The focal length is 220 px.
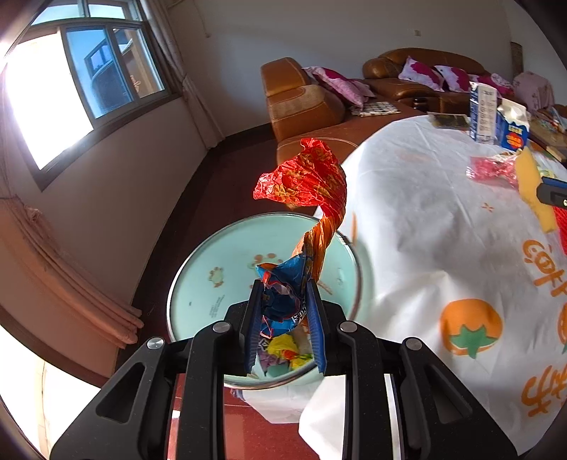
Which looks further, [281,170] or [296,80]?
[296,80]

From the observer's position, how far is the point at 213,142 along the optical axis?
7.479ft

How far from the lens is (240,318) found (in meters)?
0.085

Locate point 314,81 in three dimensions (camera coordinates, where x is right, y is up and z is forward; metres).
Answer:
(0.200, 1.000, 1.191)

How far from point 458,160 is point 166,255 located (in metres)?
1.531

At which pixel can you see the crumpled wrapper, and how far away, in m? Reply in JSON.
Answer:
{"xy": [305, 198], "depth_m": 0.144}

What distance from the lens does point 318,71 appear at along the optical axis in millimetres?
1163

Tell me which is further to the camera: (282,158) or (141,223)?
(141,223)

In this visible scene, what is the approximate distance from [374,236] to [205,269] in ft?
0.747

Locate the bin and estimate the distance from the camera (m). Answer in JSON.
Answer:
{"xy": [198, 283], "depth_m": 0.286}

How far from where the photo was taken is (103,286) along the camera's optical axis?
2.189 ft

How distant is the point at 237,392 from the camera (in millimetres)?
324

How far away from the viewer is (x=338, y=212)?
0.459ft

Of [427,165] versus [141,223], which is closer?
[427,165]

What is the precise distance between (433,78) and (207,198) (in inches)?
101.17

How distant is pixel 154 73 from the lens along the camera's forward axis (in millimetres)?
1486

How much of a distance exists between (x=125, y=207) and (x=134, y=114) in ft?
2.410

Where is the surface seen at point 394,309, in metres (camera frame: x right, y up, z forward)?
(0.097, -0.068, 0.168)

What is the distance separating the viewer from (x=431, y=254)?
0.159 meters
